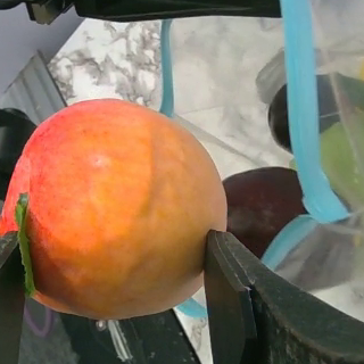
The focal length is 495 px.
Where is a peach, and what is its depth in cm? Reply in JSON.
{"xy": [111, 210], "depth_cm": 12.7}
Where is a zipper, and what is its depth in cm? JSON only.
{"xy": [299, 74], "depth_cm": 17.9}
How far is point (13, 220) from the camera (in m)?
0.138
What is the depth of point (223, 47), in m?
0.529
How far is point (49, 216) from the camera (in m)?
0.128
